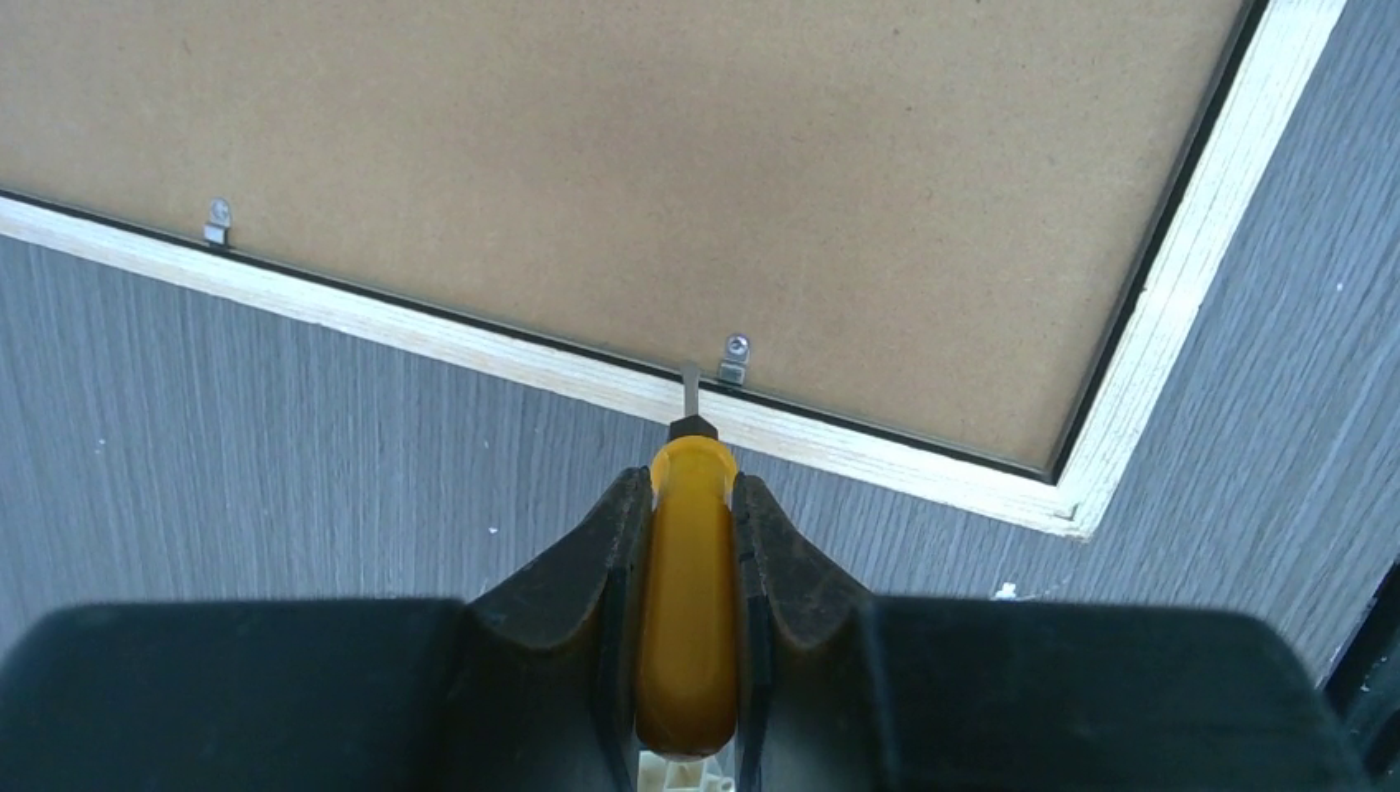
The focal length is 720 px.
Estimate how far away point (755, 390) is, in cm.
23.0
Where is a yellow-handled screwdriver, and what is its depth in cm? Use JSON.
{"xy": [702, 593], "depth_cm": 8.4}
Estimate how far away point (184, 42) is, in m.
0.23
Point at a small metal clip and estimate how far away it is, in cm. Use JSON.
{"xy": [737, 347], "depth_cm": 22.6}
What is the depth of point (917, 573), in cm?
24.5
